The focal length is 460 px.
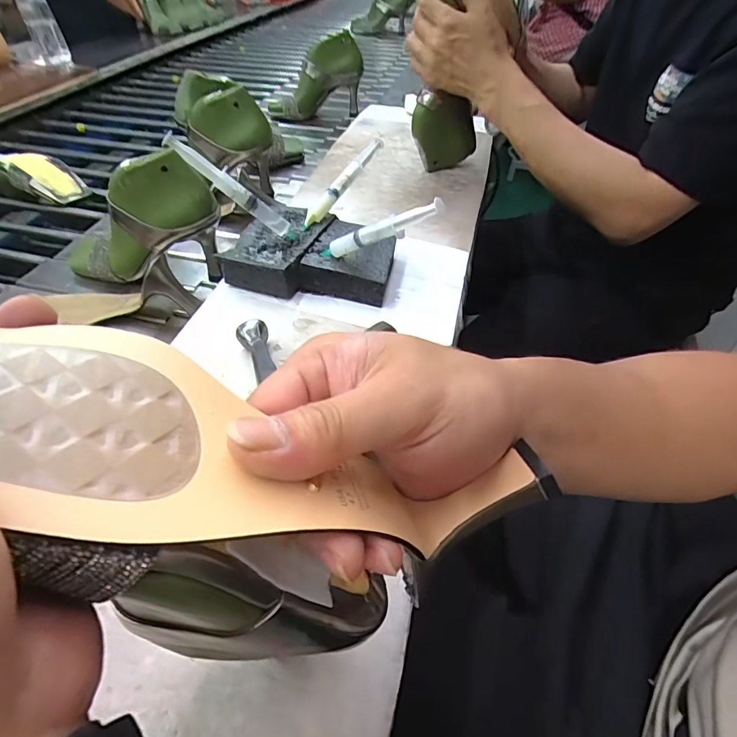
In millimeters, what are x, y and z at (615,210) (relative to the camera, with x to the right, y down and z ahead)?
(292, -187, 540)

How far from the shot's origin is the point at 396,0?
5.771ft

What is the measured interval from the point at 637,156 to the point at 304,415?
58.2 centimetres

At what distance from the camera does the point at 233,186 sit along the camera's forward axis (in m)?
0.443

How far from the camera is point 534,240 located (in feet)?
2.796

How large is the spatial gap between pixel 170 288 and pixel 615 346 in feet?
2.346

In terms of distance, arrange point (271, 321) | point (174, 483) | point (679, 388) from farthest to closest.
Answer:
point (271, 321)
point (679, 388)
point (174, 483)

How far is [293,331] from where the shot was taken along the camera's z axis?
431 millimetres

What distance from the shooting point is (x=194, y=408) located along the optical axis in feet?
0.500

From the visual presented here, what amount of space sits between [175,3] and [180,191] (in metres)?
1.443

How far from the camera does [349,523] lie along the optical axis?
5.89 inches

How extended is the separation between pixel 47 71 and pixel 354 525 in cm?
154.5

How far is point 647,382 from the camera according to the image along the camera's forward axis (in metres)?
0.269

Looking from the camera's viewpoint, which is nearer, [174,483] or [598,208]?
[174,483]

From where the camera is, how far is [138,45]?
4.991ft

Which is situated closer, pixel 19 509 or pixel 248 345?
pixel 19 509

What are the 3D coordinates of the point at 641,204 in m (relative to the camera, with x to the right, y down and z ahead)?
(0.321, -0.193, 0.538)

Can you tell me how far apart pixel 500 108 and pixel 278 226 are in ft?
1.047

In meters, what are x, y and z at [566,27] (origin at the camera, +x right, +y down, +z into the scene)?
(0.805, -1.384, 1.855)

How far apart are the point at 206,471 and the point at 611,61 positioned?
2.988 ft

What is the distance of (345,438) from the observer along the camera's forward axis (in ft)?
0.493

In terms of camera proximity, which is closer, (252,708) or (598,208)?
(252,708)

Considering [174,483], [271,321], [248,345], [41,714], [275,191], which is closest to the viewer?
[41,714]
